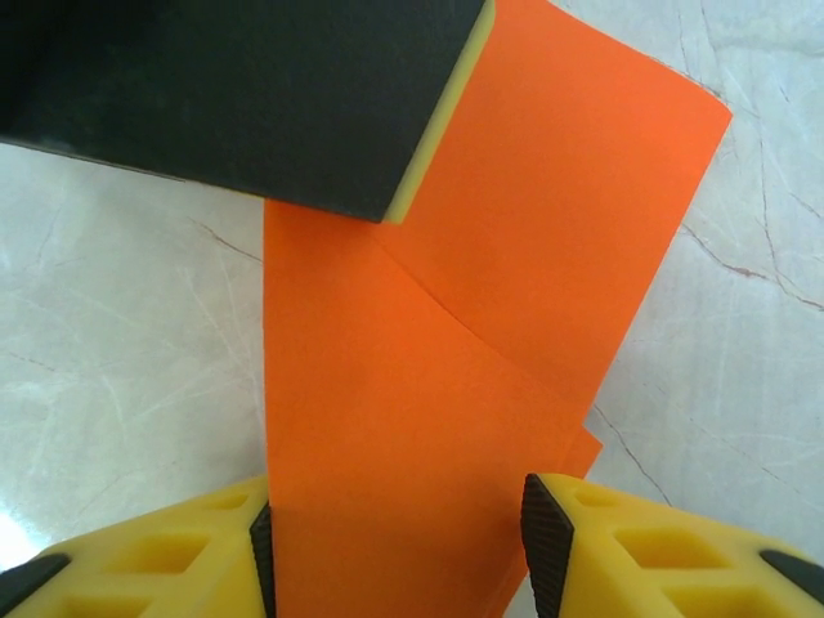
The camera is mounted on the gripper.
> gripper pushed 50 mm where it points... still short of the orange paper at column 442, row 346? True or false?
false
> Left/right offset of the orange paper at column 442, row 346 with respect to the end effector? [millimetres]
right by 6 mm
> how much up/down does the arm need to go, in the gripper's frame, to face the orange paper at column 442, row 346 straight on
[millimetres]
up by 16 mm
